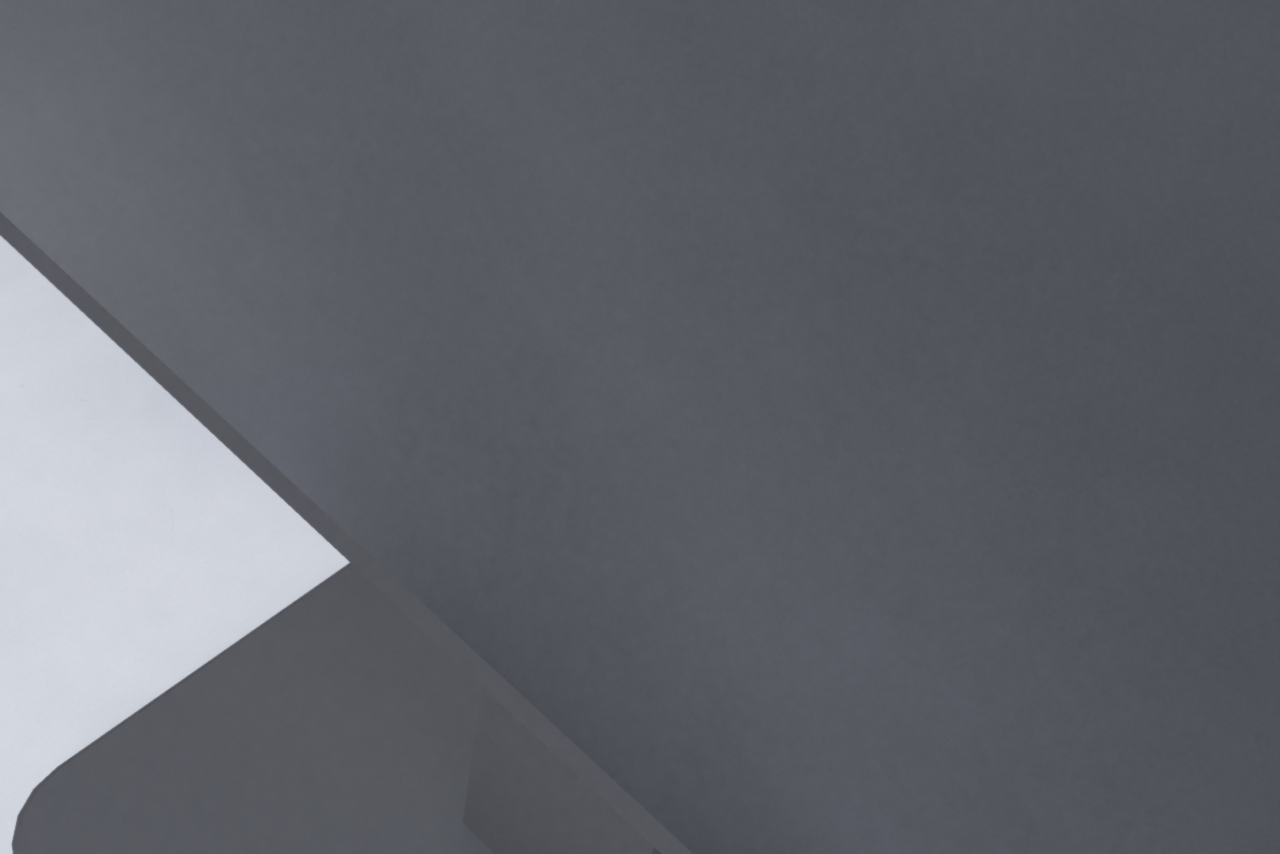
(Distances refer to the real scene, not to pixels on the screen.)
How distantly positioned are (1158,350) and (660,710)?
154 mm

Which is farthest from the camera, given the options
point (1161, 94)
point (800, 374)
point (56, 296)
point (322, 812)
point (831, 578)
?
point (56, 296)

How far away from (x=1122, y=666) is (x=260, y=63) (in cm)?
18.2

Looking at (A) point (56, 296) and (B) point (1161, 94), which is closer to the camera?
(B) point (1161, 94)

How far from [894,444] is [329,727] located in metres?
0.266

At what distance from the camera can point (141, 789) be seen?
0.457 meters

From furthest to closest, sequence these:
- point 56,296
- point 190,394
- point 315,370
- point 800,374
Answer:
point 56,296
point 190,394
point 315,370
point 800,374

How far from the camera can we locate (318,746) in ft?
1.547

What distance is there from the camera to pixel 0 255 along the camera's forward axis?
580 millimetres

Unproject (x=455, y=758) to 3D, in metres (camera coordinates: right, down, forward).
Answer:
(-0.049, 0.088, 0.475)

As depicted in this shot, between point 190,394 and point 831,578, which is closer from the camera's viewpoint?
point 831,578

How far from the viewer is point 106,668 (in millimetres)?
489

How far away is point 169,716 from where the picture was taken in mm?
471

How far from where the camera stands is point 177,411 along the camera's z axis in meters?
0.549

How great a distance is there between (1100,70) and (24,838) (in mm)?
351

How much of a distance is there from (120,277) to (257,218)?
7.7cm

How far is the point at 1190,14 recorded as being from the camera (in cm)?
18.4

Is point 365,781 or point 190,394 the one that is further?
point 365,781

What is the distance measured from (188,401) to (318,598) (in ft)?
0.317

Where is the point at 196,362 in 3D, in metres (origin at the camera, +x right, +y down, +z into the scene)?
(-0.101, -0.015, 0.407)

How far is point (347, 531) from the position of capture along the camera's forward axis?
396 millimetres

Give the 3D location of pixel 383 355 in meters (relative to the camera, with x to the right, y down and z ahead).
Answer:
(-0.049, -0.014, 0.343)

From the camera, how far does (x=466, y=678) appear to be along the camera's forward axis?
0.491m
